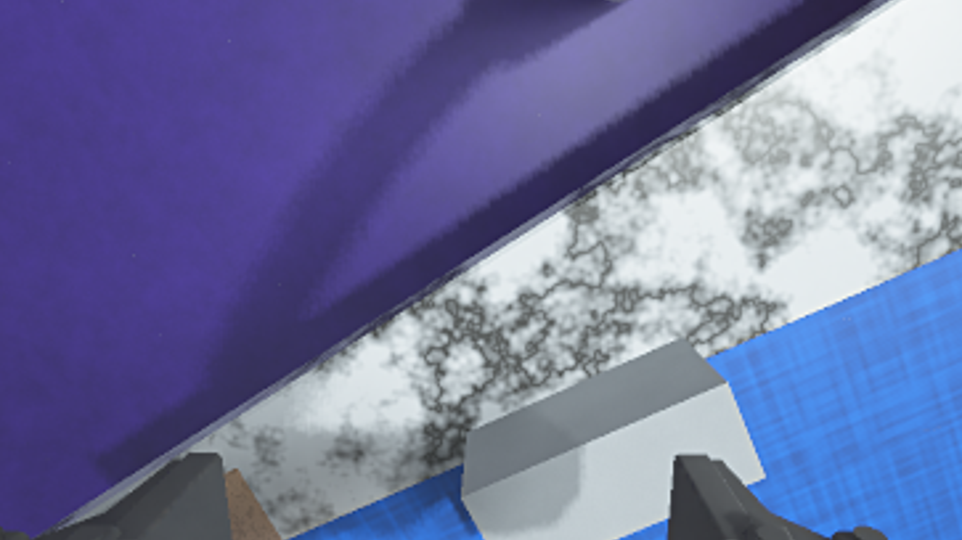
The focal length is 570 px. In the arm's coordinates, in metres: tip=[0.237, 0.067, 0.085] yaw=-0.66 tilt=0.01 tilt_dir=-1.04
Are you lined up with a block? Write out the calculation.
Block: pixel (600, 456)
Where the gripper would land: (472, 330)
Error right in the picture ~ 0.044 m
Error up in the picture ~ -0.029 m
Picture right, in the arm's axes = (cos(yaw), sin(yaw)) = (cos(-0.66), sin(-0.66)) = (0.790, -0.613)
Picture up, in the arm's axes = (-sin(yaw), cos(yaw)) = (0.613, 0.790)
Move = error right * picture right + error up * picture up = 0.044 * (0.790, -0.613) + (-0.029) * (0.613, 0.790) = (0.017, -0.050) m
Target = tip + move = (0.237, 0.067) + (0.017, -0.050) = (0.254, 0.017) m
Length of the move = sqrt(0.017**2 + (-0.050)**2) = 0.053 m
Lined up (within 0.02 m)? 0.053 >= 0.02, so no
